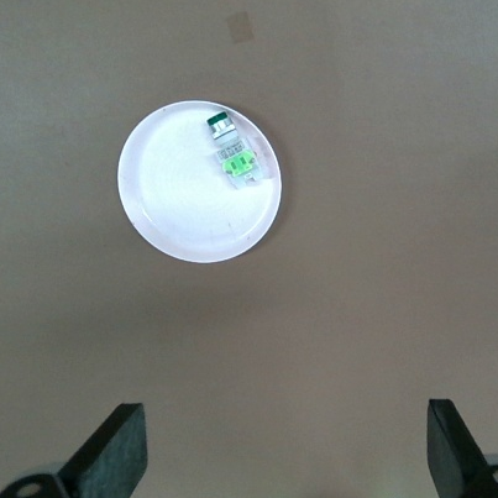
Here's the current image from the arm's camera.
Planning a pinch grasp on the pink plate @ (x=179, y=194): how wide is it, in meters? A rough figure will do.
Roughly 0.19 m.

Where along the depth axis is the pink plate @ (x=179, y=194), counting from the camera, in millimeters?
Roughly 559 mm.

